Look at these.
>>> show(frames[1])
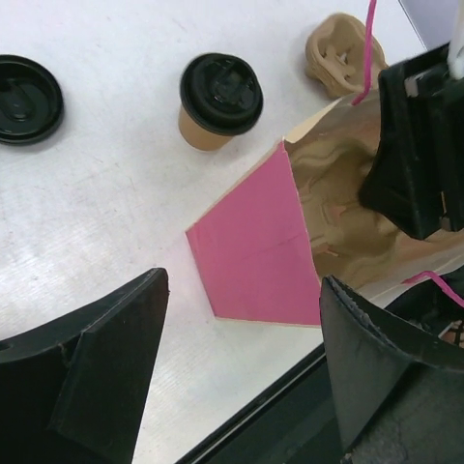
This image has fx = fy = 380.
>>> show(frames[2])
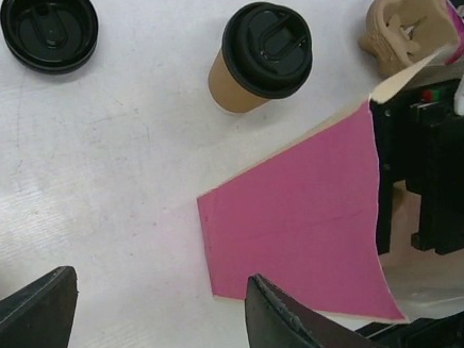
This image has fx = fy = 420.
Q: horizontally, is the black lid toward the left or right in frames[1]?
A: left
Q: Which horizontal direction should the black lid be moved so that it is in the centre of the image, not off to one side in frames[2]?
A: right
